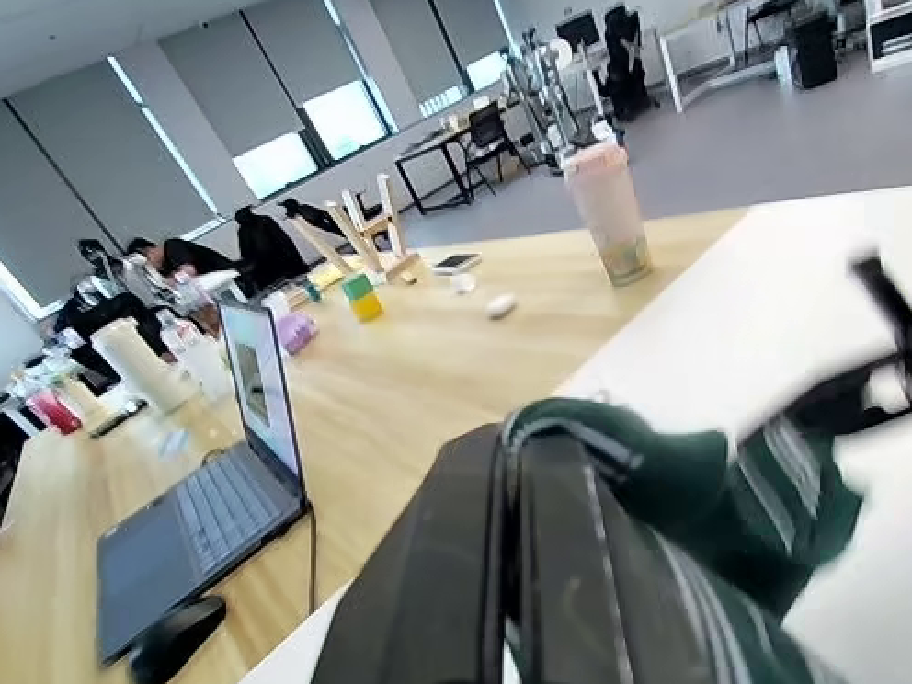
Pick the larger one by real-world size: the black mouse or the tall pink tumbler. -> the tall pink tumbler
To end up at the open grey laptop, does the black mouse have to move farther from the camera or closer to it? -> farther
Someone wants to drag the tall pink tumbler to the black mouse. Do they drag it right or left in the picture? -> left
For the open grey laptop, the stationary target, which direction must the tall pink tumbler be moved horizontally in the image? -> left
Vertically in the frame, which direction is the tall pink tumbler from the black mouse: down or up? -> up
